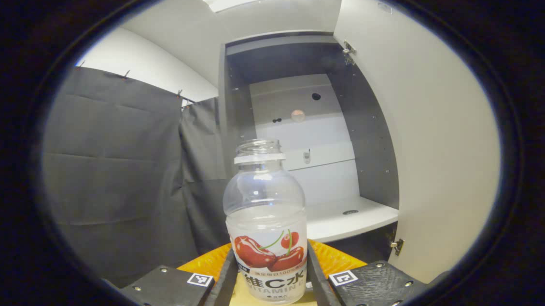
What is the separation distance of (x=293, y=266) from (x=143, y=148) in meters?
1.056

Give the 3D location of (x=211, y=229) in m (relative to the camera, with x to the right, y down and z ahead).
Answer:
(-0.349, 0.493, 0.733)

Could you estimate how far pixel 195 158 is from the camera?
87.6cm

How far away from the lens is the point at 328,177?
1.624 feet

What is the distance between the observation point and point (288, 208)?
9.4cm

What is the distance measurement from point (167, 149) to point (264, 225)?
113.2 centimetres

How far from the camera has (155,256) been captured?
519 millimetres

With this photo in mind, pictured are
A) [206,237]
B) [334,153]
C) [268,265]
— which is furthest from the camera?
[206,237]

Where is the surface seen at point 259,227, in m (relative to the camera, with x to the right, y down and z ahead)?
(-0.007, 0.051, 0.083)

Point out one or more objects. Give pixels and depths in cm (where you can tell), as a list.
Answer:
- door [431, 154]
- cabinet [291, 130]: 53.1 cm
- bare white shelf [344, 219]

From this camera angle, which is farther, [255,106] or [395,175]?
[255,106]

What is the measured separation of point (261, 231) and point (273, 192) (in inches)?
1.17

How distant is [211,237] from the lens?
724mm

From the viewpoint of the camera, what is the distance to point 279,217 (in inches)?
3.48

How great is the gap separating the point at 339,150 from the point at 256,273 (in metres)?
0.504

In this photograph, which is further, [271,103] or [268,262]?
[271,103]

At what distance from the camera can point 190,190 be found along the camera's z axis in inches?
31.22

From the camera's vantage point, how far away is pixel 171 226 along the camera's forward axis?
747 millimetres
